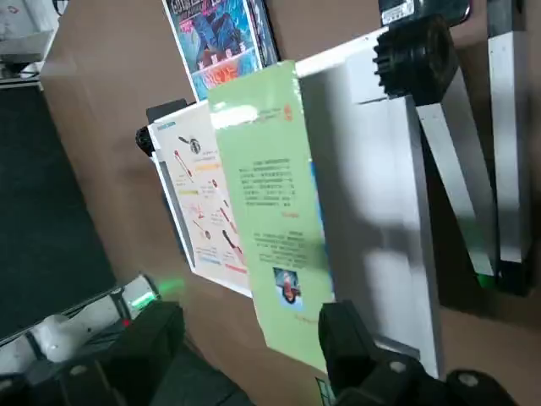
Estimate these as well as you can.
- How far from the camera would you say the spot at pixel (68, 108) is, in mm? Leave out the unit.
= 1336
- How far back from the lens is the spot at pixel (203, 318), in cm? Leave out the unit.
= 100.4
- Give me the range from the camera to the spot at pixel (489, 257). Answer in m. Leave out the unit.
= 0.266
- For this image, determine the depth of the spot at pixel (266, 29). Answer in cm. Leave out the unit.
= 41.5
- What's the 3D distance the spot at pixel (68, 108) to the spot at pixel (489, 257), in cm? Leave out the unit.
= 154.4
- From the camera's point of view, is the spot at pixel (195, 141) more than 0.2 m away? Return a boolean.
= True
